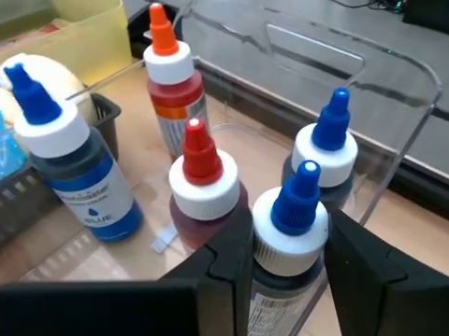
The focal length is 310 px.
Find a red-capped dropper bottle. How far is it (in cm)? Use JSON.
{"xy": [209, 196], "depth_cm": 12.4}
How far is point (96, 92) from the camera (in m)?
0.224
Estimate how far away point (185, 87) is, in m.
0.193
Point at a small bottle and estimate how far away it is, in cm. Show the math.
Location: (71, 160)
Edges: (41, 175), (94, 128)
Apparent span = √((94 − 41)² + (175 − 128)²) = 71 px
True span ≈ 3.5 cm
Distance = focal length × true span / apparent span = 310 × 3.5 / 71 = 15.3 cm
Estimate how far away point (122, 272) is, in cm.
19.8
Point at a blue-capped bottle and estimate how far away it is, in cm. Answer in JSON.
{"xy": [290, 215], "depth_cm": 9.1}
